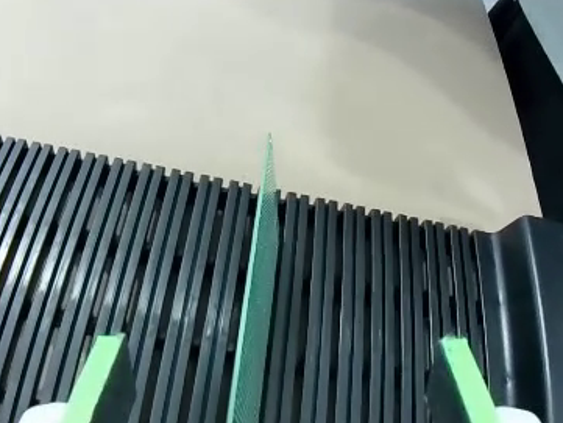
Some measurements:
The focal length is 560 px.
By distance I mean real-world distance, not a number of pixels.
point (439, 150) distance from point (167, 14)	222 millimetres.
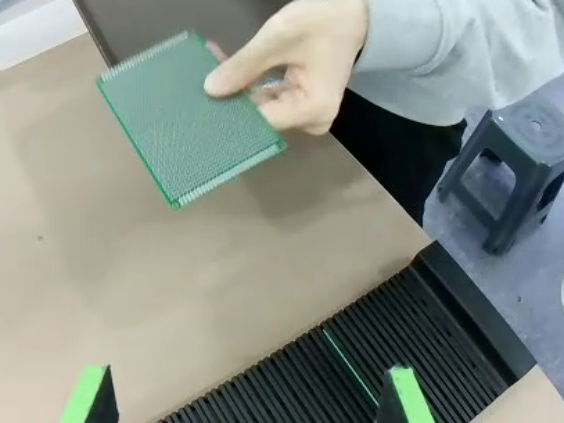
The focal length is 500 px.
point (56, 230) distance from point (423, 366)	479 millimetres.
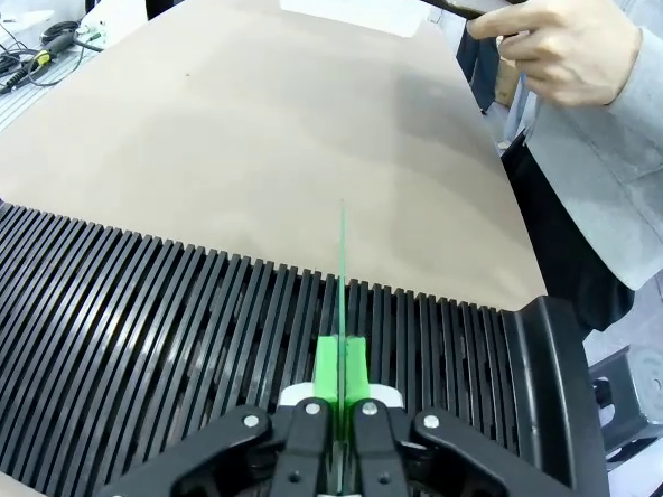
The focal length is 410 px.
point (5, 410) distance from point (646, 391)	1268 millimetres.
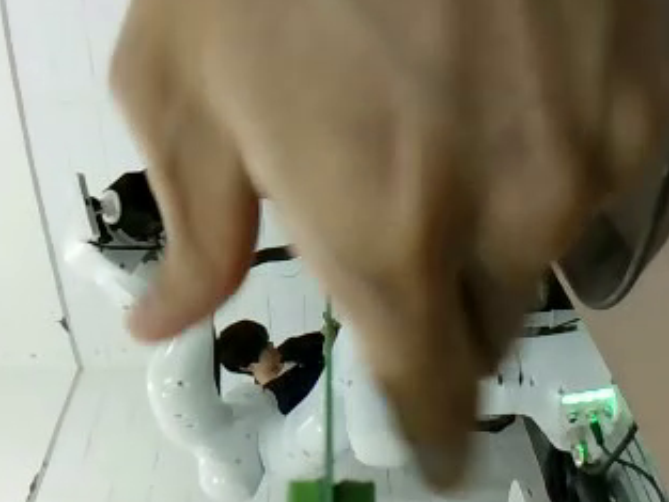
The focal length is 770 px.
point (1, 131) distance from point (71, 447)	1515 millimetres.
